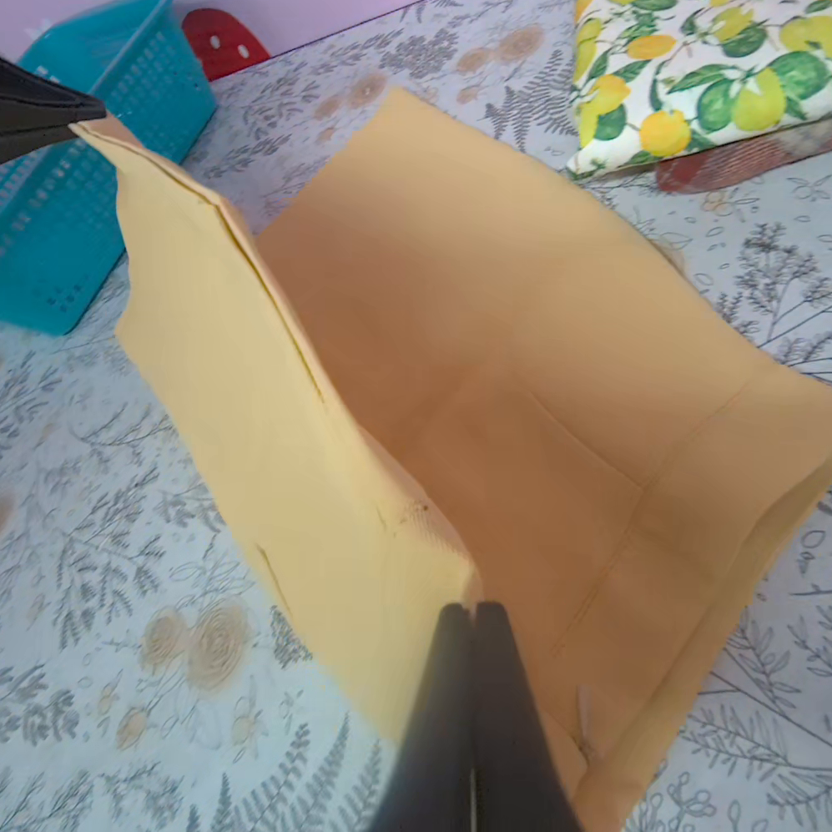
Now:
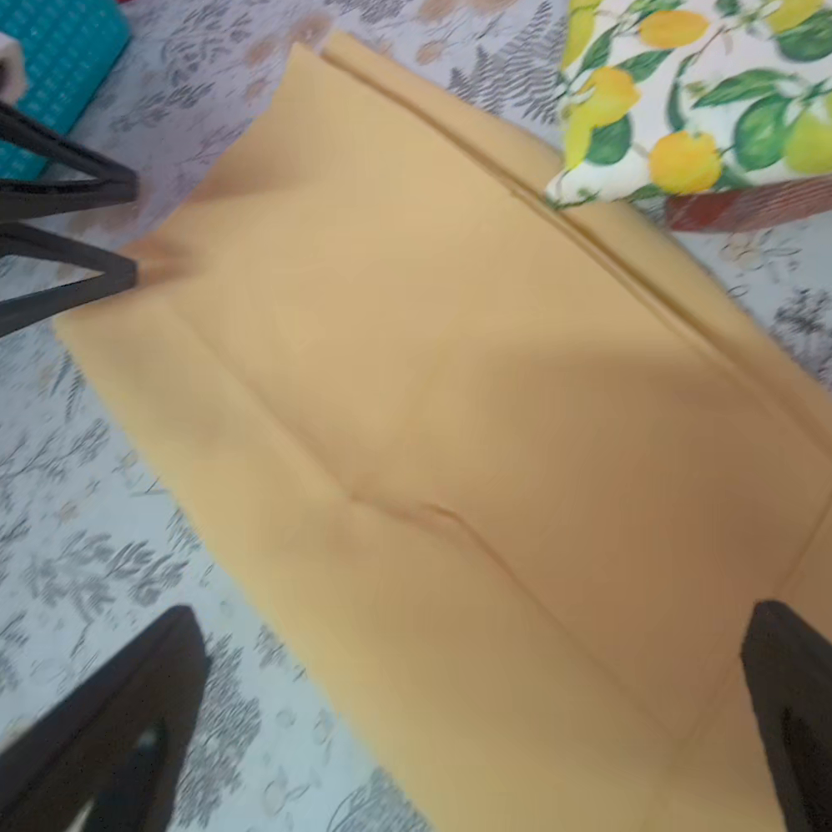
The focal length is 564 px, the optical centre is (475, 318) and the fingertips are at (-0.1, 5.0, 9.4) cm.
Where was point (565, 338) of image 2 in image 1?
[587, 277]
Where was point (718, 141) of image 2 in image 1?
[686, 114]
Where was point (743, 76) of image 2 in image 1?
[701, 70]
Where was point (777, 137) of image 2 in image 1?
[726, 107]
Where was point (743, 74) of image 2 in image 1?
[700, 69]
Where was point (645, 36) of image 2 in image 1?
[631, 52]
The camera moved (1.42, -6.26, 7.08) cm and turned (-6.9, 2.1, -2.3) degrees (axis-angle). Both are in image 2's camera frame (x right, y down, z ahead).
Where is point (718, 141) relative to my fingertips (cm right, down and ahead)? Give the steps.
Same point in image 1: (686, 114)
Lens distortion: small, but non-square pixels can throw off triangulation
Estimated depth ≈ 18.4 cm
Right of the camera ≈ 7.9 cm
Down from the camera ≈ -5.4 cm
From the fingertips = (right, down, depth) - fingertips = (7.9, -5.4, 18.4) - (-0.1, 5.0, 9.4) = (8.0, -10.4, 9.0) cm
Is that point where the fingertips would close? no
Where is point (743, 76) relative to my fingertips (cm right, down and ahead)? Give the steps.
Same point in image 1: (701, 70)
Lens distortion: small, but non-square pixels can throw off triangulation
Estimated depth ≈ 18.3 cm
Right of the camera ≈ 8.7 cm
Down from the camera ≈ -7.4 cm
From the fingertips = (right, down, depth) - fingertips = (8.7, -7.4, 18.3) - (-0.1, 5.0, 9.4) = (8.8, -12.4, 8.9) cm
Is that point where the fingertips would close? no
